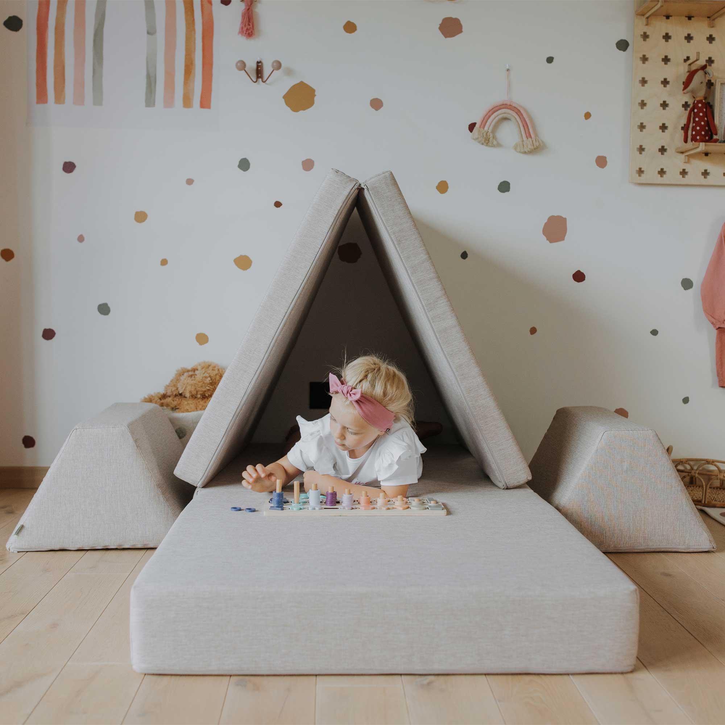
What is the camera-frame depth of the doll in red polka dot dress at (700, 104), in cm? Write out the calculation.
Edge pixels: (698, 65), (700, 143)
Actual size parallel to the image plane ~ 28.6 cm
Apparent size = sqrt((700 - 698)**2 + (143 - 65)**2) = 78 px
Focal length ~ 670 px
Depth = focal length * actual size / apparent size = 670 * 28.6 / 78 = 245.7 cm
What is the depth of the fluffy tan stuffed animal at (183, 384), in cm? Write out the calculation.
Edge pixels: (142, 401), (224, 369)
Actual size parallel to the image plane ~ 32.5 cm
Apparent size = sqrt((224 - 142)**2 + (401 - 369)**2) = 88 px
Depth = focal length * actual size / apparent size = 670 * 32.5 / 88 = 247.4 cm
